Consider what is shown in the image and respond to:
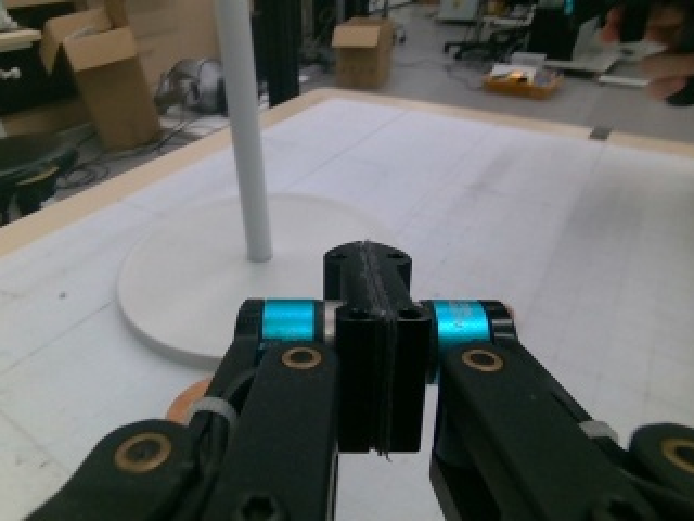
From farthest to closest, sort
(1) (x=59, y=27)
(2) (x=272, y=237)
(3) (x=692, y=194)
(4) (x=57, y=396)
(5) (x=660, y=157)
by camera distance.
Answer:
(1) (x=59, y=27), (5) (x=660, y=157), (3) (x=692, y=194), (2) (x=272, y=237), (4) (x=57, y=396)

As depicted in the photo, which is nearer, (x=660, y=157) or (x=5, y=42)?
(x=660, y=157)

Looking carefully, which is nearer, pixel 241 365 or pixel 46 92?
pixel 241 365

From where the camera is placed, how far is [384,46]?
3.021 m

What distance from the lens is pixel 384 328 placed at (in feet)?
0.239

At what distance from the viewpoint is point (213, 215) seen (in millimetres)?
404

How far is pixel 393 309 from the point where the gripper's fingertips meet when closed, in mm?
39

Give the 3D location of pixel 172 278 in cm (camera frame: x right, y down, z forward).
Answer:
(-12.5, 1.3, 33.0)

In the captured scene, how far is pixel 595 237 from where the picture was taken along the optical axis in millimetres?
402

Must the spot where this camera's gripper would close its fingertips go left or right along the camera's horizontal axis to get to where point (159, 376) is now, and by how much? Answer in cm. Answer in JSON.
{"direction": "left", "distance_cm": 11.3}

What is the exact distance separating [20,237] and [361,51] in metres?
2.852

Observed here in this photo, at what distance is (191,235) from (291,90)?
1.433 m

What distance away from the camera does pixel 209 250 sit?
0.360 meters

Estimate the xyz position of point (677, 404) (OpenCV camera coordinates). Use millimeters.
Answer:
(177, 78, 263)

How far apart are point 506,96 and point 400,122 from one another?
2.527 m

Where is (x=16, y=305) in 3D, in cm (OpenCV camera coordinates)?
(-23.6, 3.2, 32.0)

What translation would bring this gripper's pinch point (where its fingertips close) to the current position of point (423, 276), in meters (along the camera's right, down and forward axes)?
(0.055, 0.005, 0.242)

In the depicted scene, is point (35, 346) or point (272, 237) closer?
point (35, 346)

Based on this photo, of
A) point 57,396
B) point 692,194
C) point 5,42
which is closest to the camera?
point 57,396

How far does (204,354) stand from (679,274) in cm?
34.4

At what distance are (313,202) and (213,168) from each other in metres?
0.157

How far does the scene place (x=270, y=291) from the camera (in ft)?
1.051

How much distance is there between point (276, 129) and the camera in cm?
61.8

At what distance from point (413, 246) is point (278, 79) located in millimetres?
1451

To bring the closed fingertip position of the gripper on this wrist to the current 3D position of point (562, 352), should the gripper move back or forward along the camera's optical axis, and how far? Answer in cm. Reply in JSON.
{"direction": "forward", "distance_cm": 17.9}

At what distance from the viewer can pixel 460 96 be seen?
9.448 ft

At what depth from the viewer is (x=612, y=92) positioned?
294.0 cm
